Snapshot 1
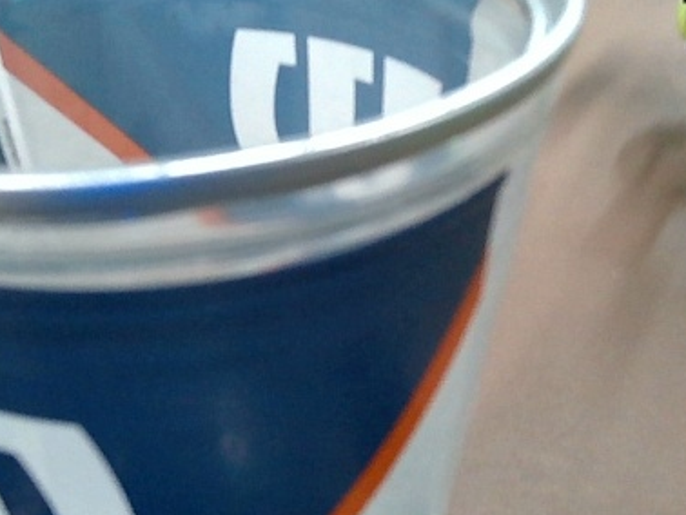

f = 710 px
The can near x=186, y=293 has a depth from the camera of 0.057 meters.
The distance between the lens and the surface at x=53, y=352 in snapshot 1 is 0.059 meters.
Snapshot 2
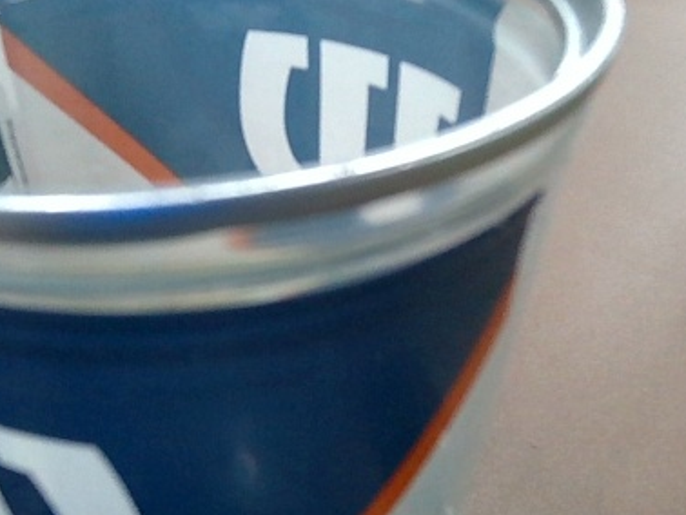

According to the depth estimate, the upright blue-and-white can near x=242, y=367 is 0.066 meters from the camera.
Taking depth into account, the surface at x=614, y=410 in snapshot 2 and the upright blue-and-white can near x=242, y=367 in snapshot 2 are 0.273 meters apart.
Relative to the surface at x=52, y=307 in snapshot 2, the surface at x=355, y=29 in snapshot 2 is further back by 0.069 meters.
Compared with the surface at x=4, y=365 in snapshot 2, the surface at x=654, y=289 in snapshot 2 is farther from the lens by 0.307 meters.
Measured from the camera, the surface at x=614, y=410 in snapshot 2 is 0.304 meters away.
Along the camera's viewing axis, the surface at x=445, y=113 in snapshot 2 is 0.123 meters out.
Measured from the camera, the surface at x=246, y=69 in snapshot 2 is 0.137 meters away.
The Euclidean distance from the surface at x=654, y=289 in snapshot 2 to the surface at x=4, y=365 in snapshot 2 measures 0.361 meters.
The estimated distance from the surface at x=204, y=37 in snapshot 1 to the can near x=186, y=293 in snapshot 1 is 0.087 meters.
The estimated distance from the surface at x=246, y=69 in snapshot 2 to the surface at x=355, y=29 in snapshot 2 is 0.023 meters.
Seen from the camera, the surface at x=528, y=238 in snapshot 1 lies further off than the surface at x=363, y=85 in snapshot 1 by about 0.388 meters.
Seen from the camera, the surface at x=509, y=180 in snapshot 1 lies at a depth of 0.071 meters.
